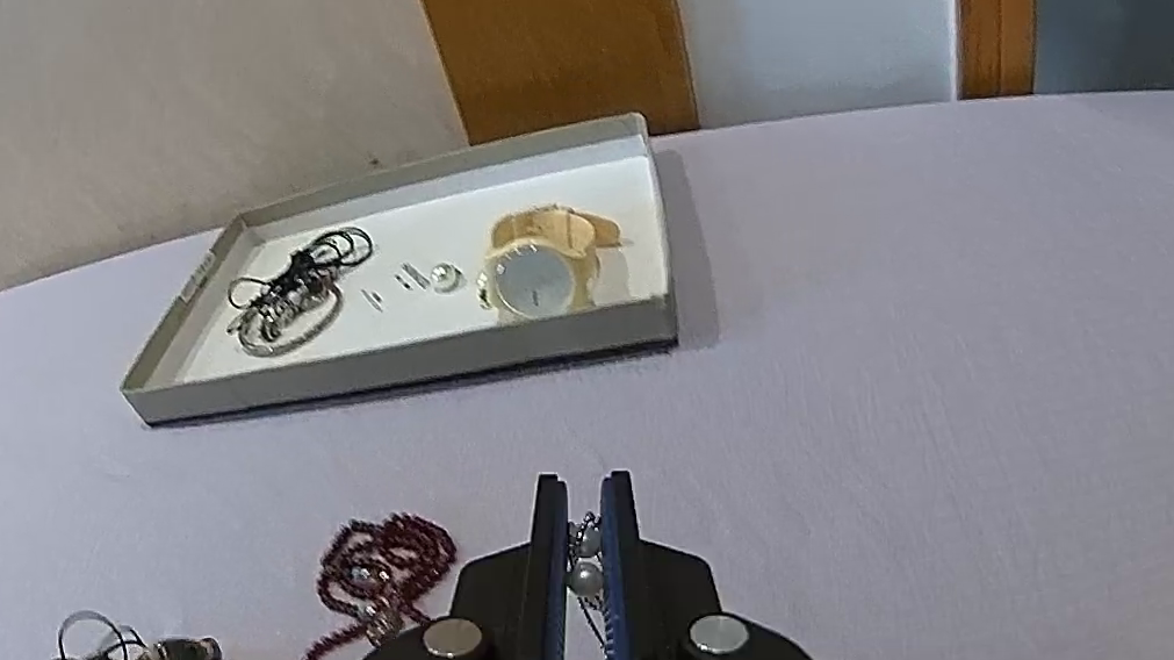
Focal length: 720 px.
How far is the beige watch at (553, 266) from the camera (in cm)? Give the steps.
Physical span ≈ 4.8 cm
Edges: (489, 248), (592, 278)
Apparent span = √((592 − 489)² + (278 − 248)²) = 107 px
Distance = focal length × physical span ÷ apparent span = 720 × 4.8 ÷ 107 = 32.3 cm
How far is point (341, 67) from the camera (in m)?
0.482
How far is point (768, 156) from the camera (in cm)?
41.6
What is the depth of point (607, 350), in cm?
31.3
